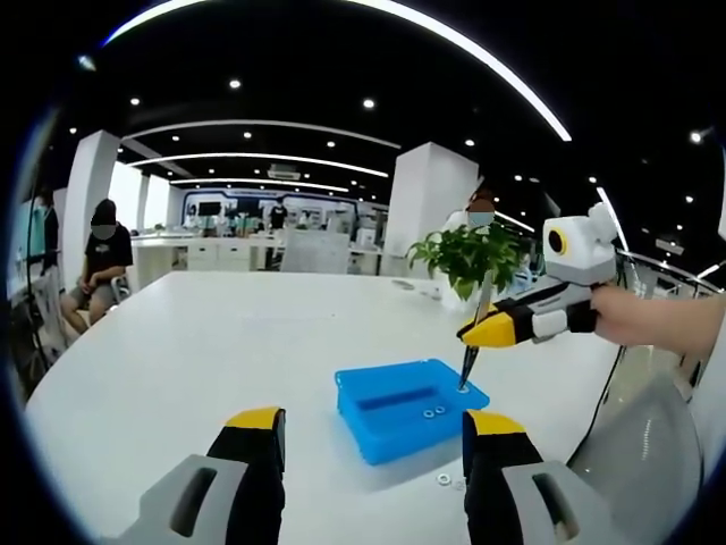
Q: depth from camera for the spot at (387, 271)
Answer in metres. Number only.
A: 3.45
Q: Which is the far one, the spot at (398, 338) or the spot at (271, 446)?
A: spot at (398, 338)
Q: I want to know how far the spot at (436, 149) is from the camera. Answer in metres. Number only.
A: 2.79
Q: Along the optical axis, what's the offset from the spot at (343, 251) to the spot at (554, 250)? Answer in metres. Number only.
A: -1.56
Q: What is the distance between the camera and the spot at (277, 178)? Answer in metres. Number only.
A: 4.52
